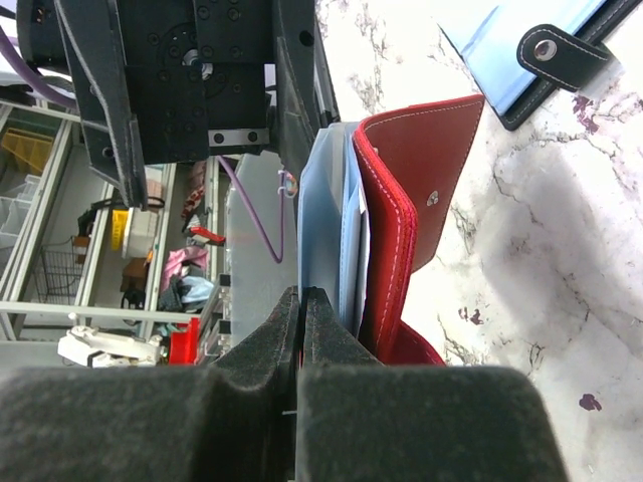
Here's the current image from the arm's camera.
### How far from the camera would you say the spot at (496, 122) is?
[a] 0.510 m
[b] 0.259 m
b

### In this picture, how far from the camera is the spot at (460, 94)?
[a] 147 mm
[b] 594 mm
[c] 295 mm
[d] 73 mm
c

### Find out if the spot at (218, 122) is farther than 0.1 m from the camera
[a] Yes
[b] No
a

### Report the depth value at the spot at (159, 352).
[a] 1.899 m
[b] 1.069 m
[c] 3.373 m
b

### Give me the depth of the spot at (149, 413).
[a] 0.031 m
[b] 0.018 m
a

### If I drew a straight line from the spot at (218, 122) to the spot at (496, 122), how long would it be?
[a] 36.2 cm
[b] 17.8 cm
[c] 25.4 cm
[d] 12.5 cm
b

